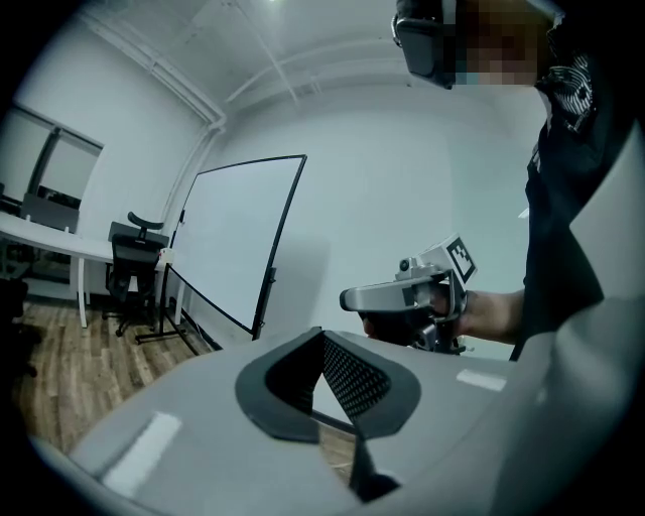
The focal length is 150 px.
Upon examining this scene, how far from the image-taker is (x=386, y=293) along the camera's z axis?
157 mm

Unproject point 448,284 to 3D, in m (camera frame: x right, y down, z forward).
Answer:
(0.153, 0.035, 0.152)

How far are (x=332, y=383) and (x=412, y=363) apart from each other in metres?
0.056

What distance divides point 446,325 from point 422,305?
0.056 metres

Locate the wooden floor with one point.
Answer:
(71, 373)

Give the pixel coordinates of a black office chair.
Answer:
[136, 251]

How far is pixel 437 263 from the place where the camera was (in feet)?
0.549

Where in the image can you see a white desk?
(39, 237)

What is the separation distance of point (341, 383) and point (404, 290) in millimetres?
117

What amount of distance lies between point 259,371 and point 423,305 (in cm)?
17.9

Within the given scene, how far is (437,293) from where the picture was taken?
158 mm

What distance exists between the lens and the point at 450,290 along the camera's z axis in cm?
14.7

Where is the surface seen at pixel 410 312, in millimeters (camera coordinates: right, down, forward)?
(108, 71, 166)

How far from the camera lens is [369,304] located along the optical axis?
15.8 cm

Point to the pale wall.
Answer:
[384, 181]

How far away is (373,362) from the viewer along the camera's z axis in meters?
0.063

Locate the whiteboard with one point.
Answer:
(238, 243)

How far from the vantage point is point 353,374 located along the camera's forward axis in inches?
2.72

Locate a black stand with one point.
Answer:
(161,334)

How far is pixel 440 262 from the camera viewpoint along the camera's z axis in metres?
0.162
